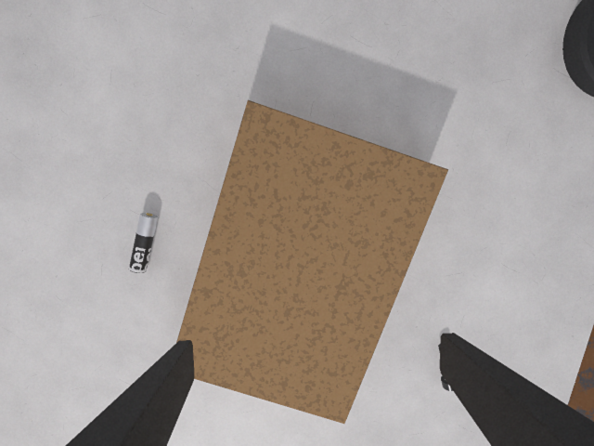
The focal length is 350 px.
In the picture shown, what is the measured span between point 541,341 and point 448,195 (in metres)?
0.164

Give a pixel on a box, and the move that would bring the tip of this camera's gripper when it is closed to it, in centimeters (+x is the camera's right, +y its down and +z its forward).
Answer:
[304,261], offset (-0.2, -2.3, 12.7)

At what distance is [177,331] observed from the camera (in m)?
0.324

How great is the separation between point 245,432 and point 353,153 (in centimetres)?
28.3

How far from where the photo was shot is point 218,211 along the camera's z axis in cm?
25.9

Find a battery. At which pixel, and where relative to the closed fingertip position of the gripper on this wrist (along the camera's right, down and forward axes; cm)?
[143,242], offset (-13.6, -3.5, 15.6)

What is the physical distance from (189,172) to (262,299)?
12.2 centimetres

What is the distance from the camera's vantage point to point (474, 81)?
28.3cm

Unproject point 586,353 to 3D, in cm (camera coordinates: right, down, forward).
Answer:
(110.0, 49.6, 134.7)

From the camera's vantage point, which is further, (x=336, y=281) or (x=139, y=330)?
(x=139, y=330)

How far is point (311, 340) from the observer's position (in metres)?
0.277

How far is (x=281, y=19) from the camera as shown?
276 millimetres

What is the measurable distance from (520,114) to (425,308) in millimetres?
180

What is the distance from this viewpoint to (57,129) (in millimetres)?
292

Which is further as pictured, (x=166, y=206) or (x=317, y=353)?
(x=166, y=206)

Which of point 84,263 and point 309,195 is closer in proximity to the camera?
point 309,195

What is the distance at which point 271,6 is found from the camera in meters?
0.274

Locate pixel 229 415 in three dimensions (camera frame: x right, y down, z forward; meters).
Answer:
(-0.065, 0.185, 0.340)

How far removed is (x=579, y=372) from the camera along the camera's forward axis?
1.361 metres
